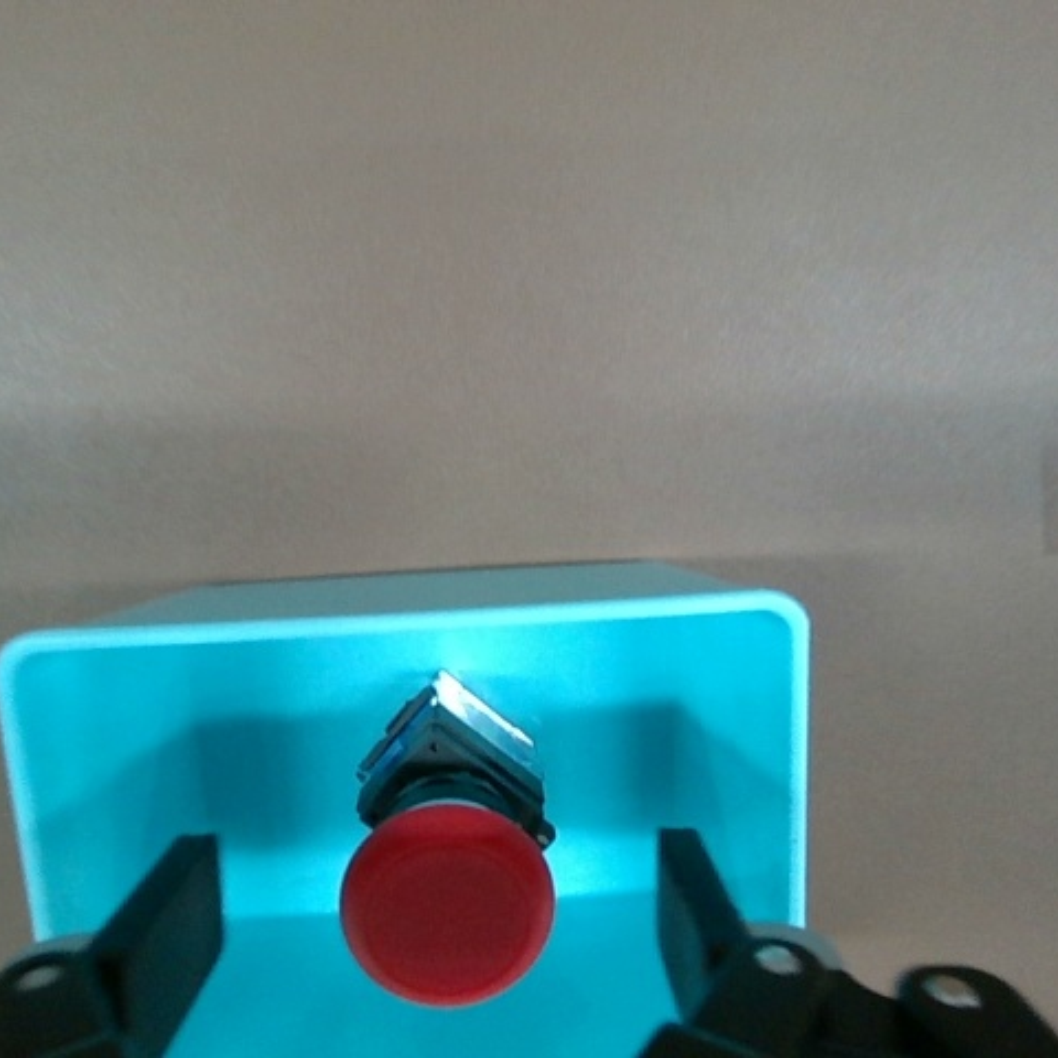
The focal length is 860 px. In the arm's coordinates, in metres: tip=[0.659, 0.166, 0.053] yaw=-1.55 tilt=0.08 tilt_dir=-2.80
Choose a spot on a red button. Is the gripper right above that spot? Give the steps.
Red button: at (446, 904)
Spot straight below the gripper: (442, 861)
Gap right in the picture ≈ 0.001 m
Gap up in the picture ≈ 0.003 m
Picture right, in the arm's axes = (cos(yaw), sin(yaw)) = (cos(-1.55), sin(-1.55)) = (0.021, -1.000)
Picture up, in the arm's axes = (-sin(yaw), cos(yaw)) = (1.000, 0.021)
Move = gap right · picture right + gap up · picture up = 0.001 · (0.021, -1.000) + 0.003 · (1.000, 0.021) = (0.003, -0.001) m
New position = tip + move = (0.659, 0.166) + (0.003, -0.001) = (0.662, 0.165) m
Distance to move = √(0.003² + (-0.001)²) = 0.003 m
Lined up (within 0.02 m)? 0.003 < 0.02, so yes
